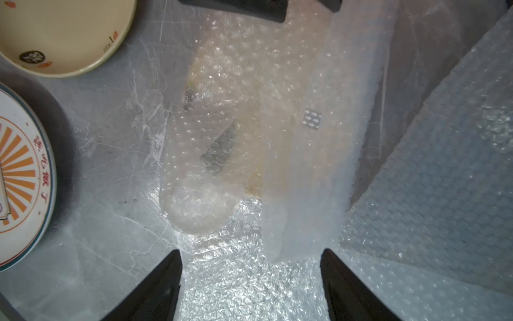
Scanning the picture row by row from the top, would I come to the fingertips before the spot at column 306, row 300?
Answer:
Yes.
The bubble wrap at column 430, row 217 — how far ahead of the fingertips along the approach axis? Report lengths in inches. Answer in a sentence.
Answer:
Only counting the approach direction, the bubble wrap at column 430, row 217 is forward of the fingertip plane by 2.9 inches.
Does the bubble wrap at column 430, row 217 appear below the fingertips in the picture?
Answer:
No.
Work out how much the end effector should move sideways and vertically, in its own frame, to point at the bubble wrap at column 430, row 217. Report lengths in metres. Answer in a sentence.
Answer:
In gripper coordinates, pointing the fingers straight at the bubble wrap at column 430, row 217 calls for a shift of 0.177 metres to the right and 0.042 metres down.
